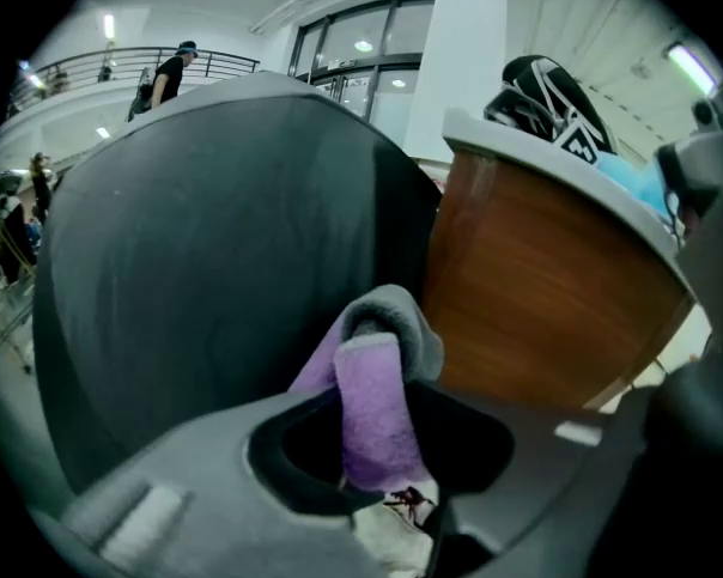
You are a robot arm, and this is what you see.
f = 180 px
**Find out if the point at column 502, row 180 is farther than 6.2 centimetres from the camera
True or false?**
true

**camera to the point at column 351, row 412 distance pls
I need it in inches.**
2.9 inches

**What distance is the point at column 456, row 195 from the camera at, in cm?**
16.0 centimetres

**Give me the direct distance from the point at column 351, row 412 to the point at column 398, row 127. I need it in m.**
3.727 metres

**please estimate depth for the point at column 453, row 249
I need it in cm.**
18.3 centimetres

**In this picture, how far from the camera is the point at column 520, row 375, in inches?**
7.4 inches

